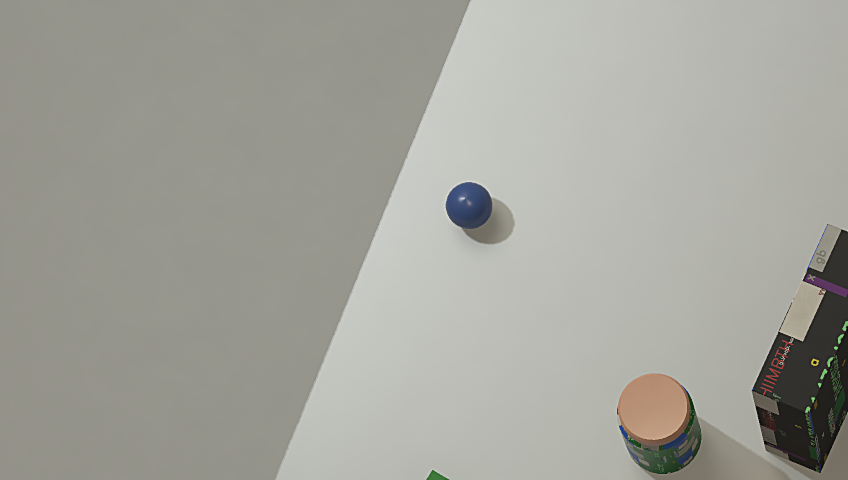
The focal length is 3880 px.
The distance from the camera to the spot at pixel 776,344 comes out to 3.26 m.
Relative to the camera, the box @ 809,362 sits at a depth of 3.25 m.
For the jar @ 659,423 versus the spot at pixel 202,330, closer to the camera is the jar @ 659,423.
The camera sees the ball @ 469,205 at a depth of 3.50 m.
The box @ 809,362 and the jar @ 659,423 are 0.17 m apart.
